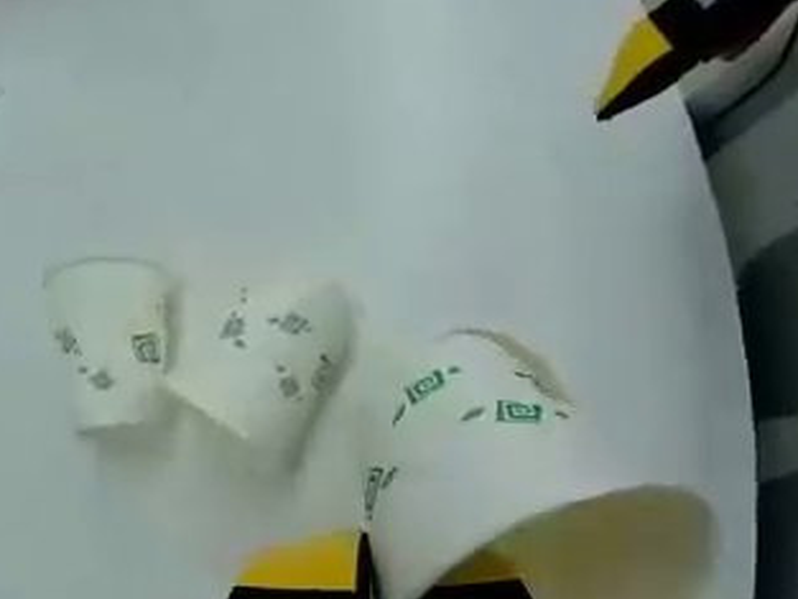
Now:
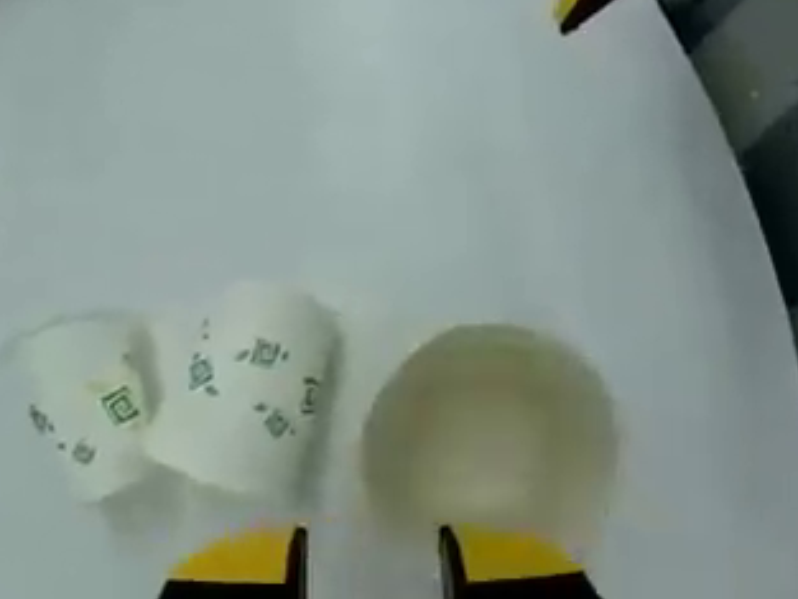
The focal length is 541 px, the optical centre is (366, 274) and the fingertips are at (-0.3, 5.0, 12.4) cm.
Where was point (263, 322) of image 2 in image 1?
[297, 297]
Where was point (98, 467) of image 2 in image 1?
[112, 396]
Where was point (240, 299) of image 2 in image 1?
[275, 276]
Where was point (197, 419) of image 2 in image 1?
[222, 367]
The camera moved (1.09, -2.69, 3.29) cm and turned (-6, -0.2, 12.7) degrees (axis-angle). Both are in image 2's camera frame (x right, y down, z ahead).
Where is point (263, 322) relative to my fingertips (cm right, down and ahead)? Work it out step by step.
Same point in image 1: (297, 297)
Lens distortion: small
Without the rotation = (297, 297) rotated by (6, 0.2, -12.7) degrees = (299, 255)
Disparity in y = 255 - 322 = -67 px
Pixels from centre = 255 - 274 = -19 px
Depth = (focal length · move down - pixels from centre · move ahead) / disparity = (541 · (-2.69) - (-19) · 3.29) / (-67) = (-1455.29 - (-62.51)) / (-67) = -1392.78 / (-67) = 20.8 cm
Right of the camera = (x - centre x) · depth / focal length = (263 - 366) · 20.8 / 541 = -4.0 cm
Down from the camera = (y - centre y) · depth / focal length = (322 - 274) · 20.8 / 541 = 1.8 cm
Offset = (right, down, depth) - fingertips = (-4.0, 1.8, 20.8) - (-0.3, 5.0, 12.4) = (-3.7, -3.2, 8.4) cm
Between the fingers? no
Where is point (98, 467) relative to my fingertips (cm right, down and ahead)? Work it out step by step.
Same point in image 1: (112, 396)
Lens distortion: too large to triangulate
Estimated depth ≈ 20.2 cm
Right of the camera ≈ -11.6 cm
Down from the camera ≈ 8.3 cm
Offset = (right, down, depth) - fingertips = (-11.6, 8.3, 20.2) - (-0.3, 5.0, 12.4) = (-11.3, 3.3, 7.8) cm
Between the fingers? no
